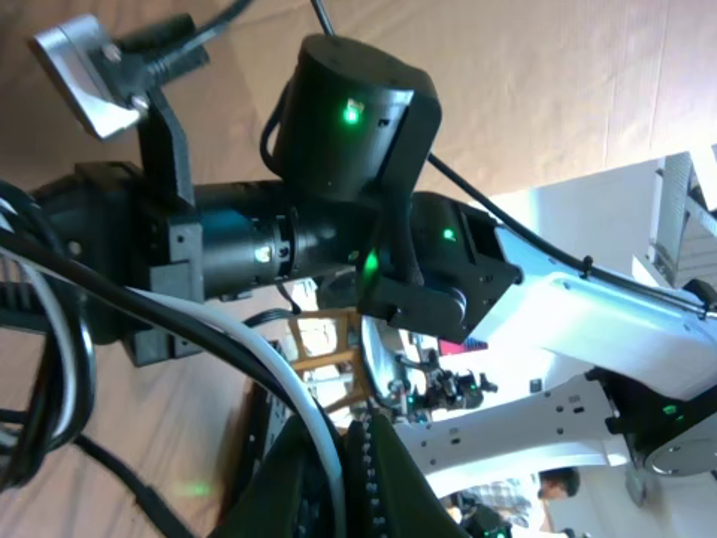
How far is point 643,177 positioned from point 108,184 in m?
4.057

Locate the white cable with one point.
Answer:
(295,387)

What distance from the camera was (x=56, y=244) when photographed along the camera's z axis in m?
0.167

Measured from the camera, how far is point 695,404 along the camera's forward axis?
33.9cm

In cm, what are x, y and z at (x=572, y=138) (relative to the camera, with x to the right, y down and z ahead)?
(37.2, -22.7, 85.5)

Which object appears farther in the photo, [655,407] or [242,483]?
[242,483]

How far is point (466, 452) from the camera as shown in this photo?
414mm

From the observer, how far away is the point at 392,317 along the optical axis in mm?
249

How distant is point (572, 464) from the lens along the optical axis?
39.8 centimetres

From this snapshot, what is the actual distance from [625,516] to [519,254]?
4.428 metres

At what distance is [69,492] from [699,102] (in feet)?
3.374

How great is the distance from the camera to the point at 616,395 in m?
0.387

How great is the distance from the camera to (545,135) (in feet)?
2.784

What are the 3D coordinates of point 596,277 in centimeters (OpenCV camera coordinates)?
(14.9, 0.5, 30.9)

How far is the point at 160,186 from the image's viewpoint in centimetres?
19.3

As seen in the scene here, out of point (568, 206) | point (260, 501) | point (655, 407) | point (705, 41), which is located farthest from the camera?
point (568, 206)

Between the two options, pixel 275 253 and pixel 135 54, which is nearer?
pixel 135 54

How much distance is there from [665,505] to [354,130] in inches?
180.98
